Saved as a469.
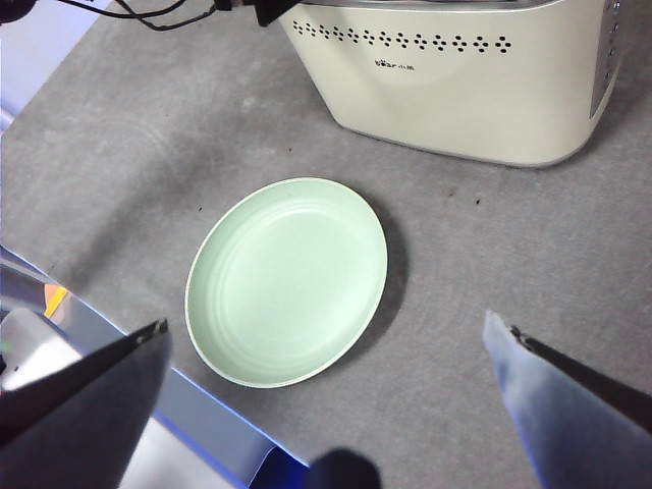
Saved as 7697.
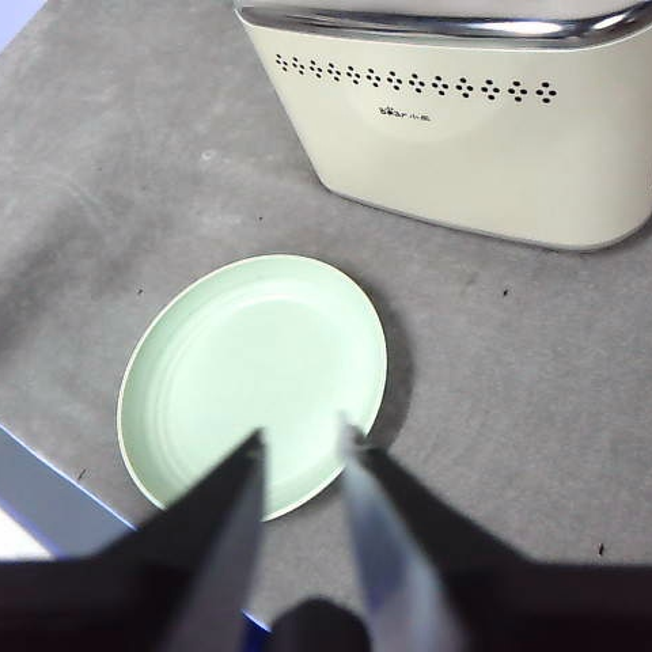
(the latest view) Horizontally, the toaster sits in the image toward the right.
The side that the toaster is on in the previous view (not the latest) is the right.
